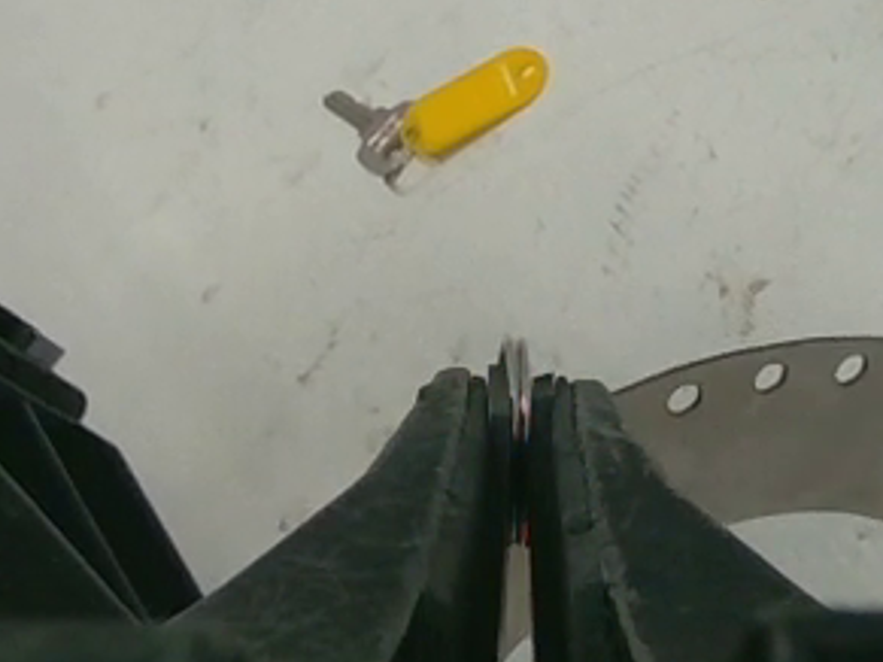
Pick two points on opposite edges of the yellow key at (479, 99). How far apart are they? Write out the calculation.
Physical size ≈ 4.9 cm
Edges: (404, 143), (544, 63)
Size in pixels = √((544 − 404)² + (143 − 63)²) = 161 px
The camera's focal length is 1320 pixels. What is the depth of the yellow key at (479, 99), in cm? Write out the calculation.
Distance = focal length × physical size / size in pixels = 1320 × 4.9 / 161 = 40.2 cm
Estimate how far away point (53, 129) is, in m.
0.529
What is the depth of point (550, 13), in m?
0.402
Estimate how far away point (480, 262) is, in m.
0.367
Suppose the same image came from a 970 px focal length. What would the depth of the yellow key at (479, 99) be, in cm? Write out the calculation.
Distance = focal length × physical size / size in pixels = 970 × 4.9 / 161 = 29.5 cm
